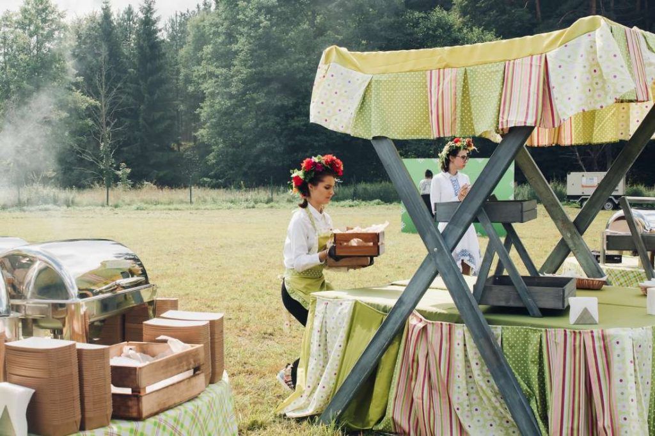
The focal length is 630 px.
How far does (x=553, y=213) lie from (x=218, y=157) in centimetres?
3738

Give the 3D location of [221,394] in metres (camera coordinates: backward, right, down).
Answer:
(-2.55, -0.43, 0.71)

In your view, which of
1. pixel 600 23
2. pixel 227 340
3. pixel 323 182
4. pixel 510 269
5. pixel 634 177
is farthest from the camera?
pixel 634 177

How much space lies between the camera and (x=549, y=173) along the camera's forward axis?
34469 millimetres

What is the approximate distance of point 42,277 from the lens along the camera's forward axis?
2.48m

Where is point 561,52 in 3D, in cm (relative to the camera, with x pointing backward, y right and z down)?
(-273, 101, -72)

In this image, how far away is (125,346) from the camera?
7.91 ft

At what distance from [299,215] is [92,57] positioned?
41505 millimetres

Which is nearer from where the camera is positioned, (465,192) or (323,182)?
(323,182)

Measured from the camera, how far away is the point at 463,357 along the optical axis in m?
3.11

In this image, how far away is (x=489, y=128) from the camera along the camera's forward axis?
2863 millimetres

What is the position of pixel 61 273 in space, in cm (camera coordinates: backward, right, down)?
(-244, -103, 22)

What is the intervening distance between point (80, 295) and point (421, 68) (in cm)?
186

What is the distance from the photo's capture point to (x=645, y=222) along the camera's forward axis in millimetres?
5523

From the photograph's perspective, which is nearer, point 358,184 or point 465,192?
point 465,192

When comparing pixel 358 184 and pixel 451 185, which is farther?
pixel 358 184

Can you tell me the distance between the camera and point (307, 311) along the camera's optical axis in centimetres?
403

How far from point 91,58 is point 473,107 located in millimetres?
42643

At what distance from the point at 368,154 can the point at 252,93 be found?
797 cm

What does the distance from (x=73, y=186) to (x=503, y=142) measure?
126 ft

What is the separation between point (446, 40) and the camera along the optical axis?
35.7 m

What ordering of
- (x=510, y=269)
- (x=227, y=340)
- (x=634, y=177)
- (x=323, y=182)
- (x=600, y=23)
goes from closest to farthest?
(x=600, y=23), (x=510, y=269), (x=323, y=182), (x=227, y=340), (x=634, y=177)

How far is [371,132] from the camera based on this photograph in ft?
10.5
